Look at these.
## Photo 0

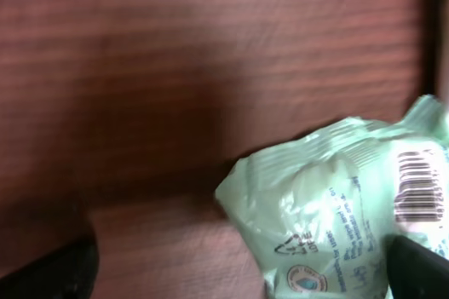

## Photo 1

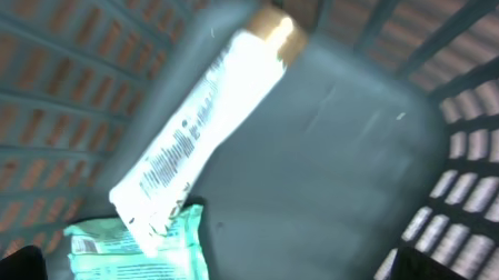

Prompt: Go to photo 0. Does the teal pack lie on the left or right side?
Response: Right.

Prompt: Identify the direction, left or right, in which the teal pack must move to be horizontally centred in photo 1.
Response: Right.

